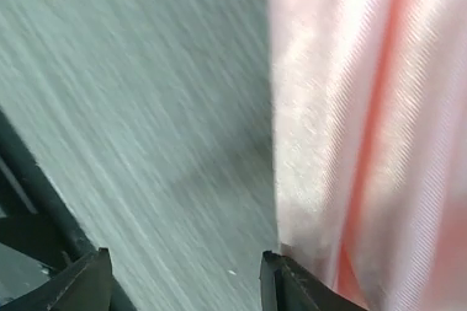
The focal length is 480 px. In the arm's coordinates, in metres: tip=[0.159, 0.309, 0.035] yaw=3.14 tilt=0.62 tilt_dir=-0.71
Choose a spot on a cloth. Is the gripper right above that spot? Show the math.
Cloth: at (430, 30)
Where the gripper would land: (219, 231)
Gap right in the image ≈ 0.053 m
Gap up in the image ≈ 0.070 m
Image right, in the arm's axes = (cos(yaw), sin(yaw)) = (cos(3.14), sin(3.14)) = (-1.000, 0.002)
Image up, in the arm's axes = (-sin(yaw), cos(yaw)) = (-0.002, -1.000)
Move = gap right · image right + gap up · image up = 0.053 · (-1.000, 0.002) + 0.070 · (-0.002, -1.000) = (-0.053, -0.070) m
Goal = tip + move = (0.159, 0.309) + (-0.053, -0.070) = (0.106, 0.239) m
Length of the move = √((-0.053)² + (-0.070)²) = 0.088 m
Lined up (within 0.02 m)? 0.088 ≥ 0.02, so no
